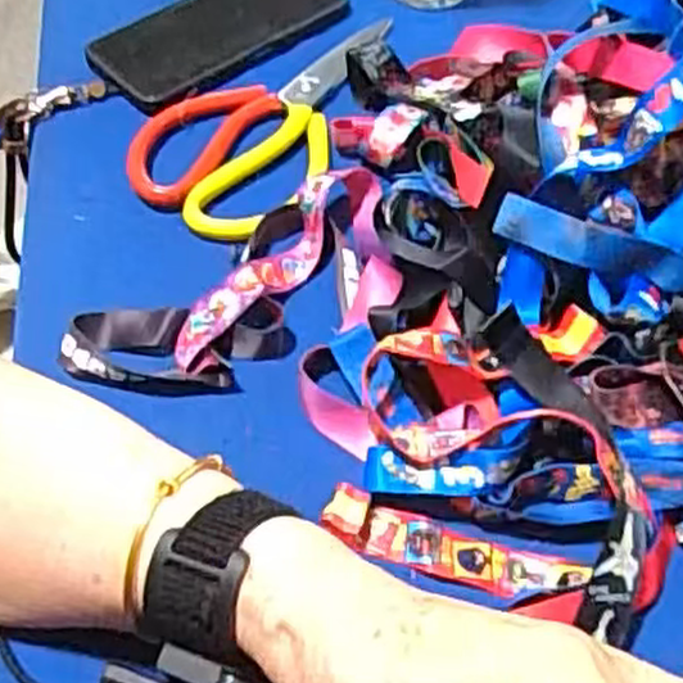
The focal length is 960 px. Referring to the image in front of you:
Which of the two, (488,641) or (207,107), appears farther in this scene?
(207,107)

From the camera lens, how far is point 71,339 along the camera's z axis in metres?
0.446

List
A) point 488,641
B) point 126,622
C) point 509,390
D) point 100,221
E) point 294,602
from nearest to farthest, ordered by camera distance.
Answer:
point 488,641 < point 294,602 < point 126,622 < point 509,390 < point 100,221

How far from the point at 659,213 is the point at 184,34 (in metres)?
0.321

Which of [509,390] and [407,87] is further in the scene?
[407,87]

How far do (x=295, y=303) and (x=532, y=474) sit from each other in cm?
14.6

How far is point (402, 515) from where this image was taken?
408mm

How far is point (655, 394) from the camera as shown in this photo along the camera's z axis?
0.413 metres

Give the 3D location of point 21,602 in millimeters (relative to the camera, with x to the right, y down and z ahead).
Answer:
(-118, 96, 355)

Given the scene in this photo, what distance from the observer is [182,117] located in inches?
21.80

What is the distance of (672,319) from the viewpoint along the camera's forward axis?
0.451 metres

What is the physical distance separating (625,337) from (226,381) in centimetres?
18.5

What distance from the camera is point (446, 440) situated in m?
0.405

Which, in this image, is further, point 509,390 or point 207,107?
point 207,107

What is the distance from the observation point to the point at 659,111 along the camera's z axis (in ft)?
1.380

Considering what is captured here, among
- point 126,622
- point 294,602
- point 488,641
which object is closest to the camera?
point 488,641

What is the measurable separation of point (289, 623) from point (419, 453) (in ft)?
0.423

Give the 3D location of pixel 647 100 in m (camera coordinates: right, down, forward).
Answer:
(0.135, -0.107, 0.423)

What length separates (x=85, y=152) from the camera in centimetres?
54.5

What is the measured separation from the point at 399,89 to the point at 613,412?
235mm

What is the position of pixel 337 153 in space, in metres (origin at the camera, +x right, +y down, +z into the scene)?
(-0.003, -0.108, 0.539)

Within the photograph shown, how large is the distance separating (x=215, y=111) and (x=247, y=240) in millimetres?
106

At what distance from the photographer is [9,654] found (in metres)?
0.374
